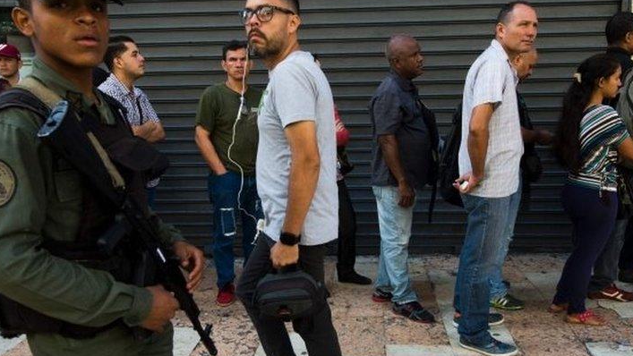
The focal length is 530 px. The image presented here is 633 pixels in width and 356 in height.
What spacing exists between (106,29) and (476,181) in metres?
2.18

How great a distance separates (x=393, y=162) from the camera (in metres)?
3.74

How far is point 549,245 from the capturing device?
5.34m

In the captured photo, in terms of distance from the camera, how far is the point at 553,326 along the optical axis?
12.2 feet

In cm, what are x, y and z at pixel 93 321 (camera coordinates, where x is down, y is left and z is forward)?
(38, 59, 139)

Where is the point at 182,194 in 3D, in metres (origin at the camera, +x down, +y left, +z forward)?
(0.17, 1.40, 5.50)

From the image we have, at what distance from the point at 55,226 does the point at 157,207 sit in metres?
4.22

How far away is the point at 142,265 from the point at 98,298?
0.73ft

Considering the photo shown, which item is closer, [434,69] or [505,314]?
[505,314]

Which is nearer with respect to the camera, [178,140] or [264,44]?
[264,44]

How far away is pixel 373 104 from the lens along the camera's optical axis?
12.6ft

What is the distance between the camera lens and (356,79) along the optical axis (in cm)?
522

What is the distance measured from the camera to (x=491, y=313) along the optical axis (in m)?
3.80

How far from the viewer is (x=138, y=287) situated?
1504mm

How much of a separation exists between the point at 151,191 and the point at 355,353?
2069mm

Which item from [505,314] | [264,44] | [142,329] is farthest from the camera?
[505,314]

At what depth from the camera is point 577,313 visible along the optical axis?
3705mm

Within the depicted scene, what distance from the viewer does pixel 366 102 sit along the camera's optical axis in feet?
17.3

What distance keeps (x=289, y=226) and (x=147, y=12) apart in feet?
12.6

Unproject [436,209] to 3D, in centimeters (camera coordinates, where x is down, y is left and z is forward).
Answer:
(31, -119, 533)

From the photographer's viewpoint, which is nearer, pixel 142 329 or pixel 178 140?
pixel 142 329

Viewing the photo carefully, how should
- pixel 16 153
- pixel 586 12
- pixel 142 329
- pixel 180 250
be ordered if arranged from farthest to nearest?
pixel 586 12 → pixel 180 250 → pixel 142 329 → pixel 16 153

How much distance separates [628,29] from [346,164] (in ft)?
7.45
